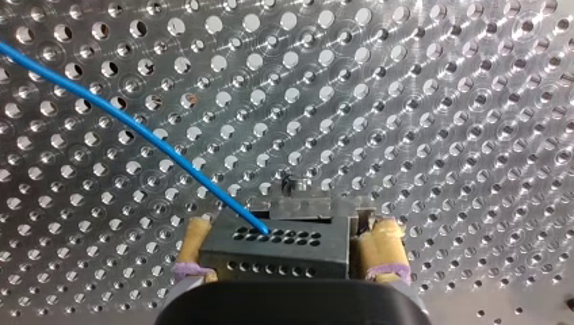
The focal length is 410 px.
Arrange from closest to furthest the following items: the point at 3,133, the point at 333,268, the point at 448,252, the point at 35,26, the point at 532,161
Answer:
1. the point at 333,268
2. the point at 35,26
3. the point at 3,133
4. the point at 532,161
5. the point at 448,252

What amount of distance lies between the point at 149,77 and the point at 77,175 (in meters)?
0.079

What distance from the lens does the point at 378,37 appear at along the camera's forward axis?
22.3 centimetres

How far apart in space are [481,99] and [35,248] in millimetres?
299

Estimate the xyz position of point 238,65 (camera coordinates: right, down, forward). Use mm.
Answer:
(-27, -60, 225)

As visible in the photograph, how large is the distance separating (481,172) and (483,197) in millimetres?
19

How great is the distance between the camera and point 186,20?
0.702 feet

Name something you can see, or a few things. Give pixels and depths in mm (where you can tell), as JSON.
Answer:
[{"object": "small grey block", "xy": [305, 205]}, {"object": "blue cable", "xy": [233, 206]}, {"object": "perforated counter", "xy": [439, 102], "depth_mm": 241}]

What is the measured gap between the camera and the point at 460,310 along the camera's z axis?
1.025 feet

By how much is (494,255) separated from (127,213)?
25.3 centimetres

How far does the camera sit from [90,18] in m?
0.212

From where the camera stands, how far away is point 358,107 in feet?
0.788

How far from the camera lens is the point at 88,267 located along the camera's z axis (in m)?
0.281

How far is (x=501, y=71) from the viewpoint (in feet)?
0.768

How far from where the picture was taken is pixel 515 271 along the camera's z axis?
11.70 inches

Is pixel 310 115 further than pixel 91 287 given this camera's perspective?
No

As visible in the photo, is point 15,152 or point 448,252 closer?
point 15,152

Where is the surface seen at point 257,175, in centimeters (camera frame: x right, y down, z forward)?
(-1.9, 0.1, 25.4)
